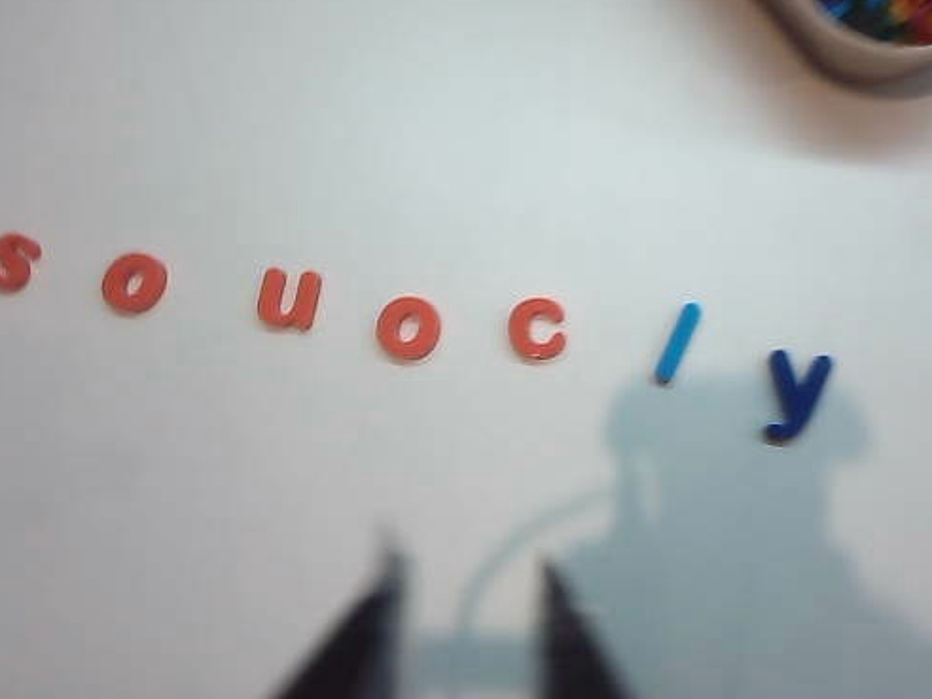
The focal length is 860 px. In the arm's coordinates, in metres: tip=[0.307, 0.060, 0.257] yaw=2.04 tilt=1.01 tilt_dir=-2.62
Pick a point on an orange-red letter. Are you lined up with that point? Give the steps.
Orange-red letter: pixel (16, 252)
Spot straight below the gripper: (588, 637)
Gap right in the picture ≈ -0.238 m
Gap up in the picture ≈ 0.141 m
Picture right, in the arm's axes = (cos(yaw), sin(yaw)) = (cos(2.04), sin(2.04)) = (-0.452, 0.892)
Picture up, in the arm's axes = (-sin(yaw), cos(yaw)) = (-0.892, -0.452)
Move = gap right × picture right + gap up × picture up = -0.238 × (-0.452, 0.892) + 0.141 × (-0.892, -0.452) = (-0.018, -0.276) m
Target = tip + move = (0.307, 0.060) + (-0.018, -0.276) = (0.289, -0.216) m
Distance to move = √((-0.018)² + (-0.276)²) = 0.277 m
Lined up (within 0.02 m)? 0.277 ≥ 0.02, so no
